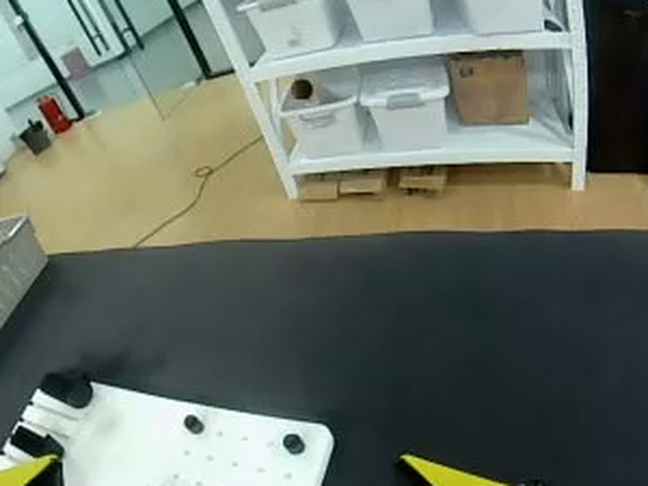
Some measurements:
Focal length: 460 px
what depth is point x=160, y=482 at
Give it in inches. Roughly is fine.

11

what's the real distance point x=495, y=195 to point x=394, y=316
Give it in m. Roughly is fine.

1.39

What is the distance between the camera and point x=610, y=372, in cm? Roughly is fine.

26

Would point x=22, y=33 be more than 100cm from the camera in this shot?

Yes.

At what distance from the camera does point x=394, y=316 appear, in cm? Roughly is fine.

34

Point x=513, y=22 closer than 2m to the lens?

Yes.

